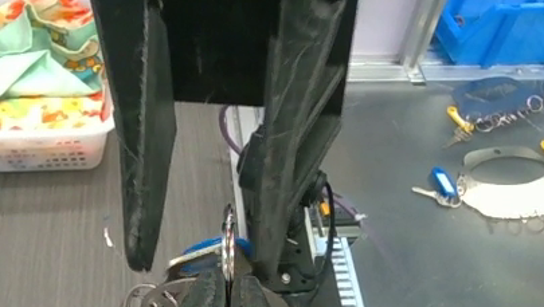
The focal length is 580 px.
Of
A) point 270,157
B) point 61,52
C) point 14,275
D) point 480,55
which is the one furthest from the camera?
point 480,55

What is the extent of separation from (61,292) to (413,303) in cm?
38.5

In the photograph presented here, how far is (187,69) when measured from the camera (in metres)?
0.208

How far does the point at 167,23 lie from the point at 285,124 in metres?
0.063

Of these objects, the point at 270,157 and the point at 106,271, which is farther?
the point at 106,271

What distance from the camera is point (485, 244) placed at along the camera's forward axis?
2.321 ft

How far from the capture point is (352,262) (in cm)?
66.8

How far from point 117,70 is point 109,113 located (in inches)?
23.82

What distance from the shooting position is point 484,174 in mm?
785

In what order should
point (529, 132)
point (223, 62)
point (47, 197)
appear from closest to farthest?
point (223, 62), point (47, 197), point (529, 132)

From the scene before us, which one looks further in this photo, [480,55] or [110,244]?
[480,55]

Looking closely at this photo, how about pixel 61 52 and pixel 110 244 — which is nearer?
pixel 110 244

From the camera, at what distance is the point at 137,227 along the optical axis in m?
0.159

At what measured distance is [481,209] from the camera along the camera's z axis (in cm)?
74.3

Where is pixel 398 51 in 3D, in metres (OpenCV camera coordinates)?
(0.192, -0.155, 0.929)

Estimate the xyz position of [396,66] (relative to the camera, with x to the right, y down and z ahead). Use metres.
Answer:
(0.190, -0.132, 0.929)

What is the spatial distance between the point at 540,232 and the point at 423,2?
35.7cm

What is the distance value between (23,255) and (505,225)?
0.577m

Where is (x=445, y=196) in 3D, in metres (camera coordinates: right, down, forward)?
(0.218, 0.056, 0.751)

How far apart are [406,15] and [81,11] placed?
18.19 inches

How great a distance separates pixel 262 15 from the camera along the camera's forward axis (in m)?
0.192

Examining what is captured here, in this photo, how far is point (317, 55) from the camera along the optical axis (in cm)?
16.0

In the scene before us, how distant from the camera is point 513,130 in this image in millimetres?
850
